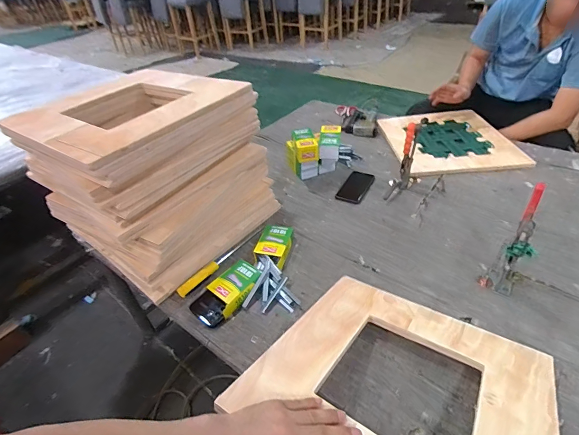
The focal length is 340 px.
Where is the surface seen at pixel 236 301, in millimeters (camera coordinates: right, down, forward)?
(-115, 183, 753)

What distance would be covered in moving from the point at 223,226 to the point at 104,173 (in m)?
0.347

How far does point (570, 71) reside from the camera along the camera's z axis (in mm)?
1197

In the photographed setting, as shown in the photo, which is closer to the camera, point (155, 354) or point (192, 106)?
point (192, 106)

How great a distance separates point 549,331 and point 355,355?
0.373m

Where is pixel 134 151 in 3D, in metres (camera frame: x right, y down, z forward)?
(-0.284, -0.121, 0.631)

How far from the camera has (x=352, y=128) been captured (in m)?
1.356

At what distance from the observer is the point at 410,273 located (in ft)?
2.631

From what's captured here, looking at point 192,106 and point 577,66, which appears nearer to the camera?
point 192,106

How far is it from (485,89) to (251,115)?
113.9 centimetres

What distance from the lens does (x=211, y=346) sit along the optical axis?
69.2 centimetres

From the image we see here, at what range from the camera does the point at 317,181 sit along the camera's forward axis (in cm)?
113.9

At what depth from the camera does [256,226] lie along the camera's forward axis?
0.968 meters

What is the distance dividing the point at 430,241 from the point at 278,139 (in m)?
0.786

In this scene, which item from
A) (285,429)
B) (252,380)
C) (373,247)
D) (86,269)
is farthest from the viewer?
(86,269)

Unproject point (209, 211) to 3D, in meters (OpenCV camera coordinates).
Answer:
(-0.198, -0.014, 0.851)

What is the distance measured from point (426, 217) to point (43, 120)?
958 millimetres

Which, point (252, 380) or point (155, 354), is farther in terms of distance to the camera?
point (155, 354)

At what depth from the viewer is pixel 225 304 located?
744 millimetres

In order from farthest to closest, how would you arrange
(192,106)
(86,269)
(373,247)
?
(86,269) > (373,247) > (192,106)

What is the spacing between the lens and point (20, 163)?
1.198 m

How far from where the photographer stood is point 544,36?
1215 millimetres

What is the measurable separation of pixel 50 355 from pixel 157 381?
1.514ft
